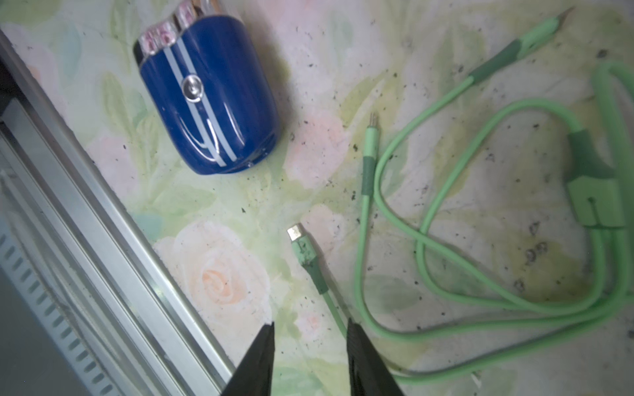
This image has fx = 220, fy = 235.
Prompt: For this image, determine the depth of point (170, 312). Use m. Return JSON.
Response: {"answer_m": 0.159}

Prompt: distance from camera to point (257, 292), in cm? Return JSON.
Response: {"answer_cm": 14.2}

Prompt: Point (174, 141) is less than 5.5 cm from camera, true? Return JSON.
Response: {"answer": false}

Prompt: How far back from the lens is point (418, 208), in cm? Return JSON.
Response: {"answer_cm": 11.6}

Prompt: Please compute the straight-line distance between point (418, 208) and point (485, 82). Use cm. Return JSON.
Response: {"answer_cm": 6.1}

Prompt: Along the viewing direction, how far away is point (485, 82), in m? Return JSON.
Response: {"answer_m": 0.103}

